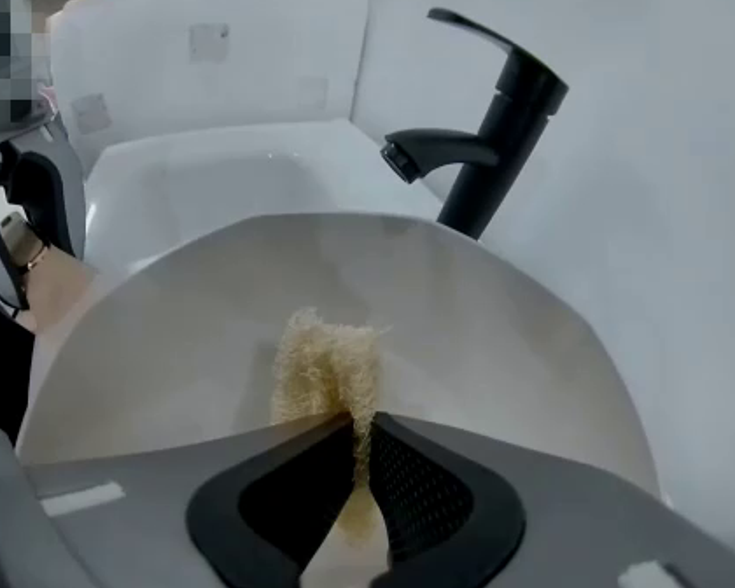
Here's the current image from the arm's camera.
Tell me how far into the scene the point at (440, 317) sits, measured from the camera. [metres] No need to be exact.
0.18
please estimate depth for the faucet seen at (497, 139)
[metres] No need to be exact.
0.14
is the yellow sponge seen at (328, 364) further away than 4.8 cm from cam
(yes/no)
yes
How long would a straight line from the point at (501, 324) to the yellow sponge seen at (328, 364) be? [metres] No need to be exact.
0.12
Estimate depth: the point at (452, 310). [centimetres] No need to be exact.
18
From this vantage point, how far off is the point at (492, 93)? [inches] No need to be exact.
9
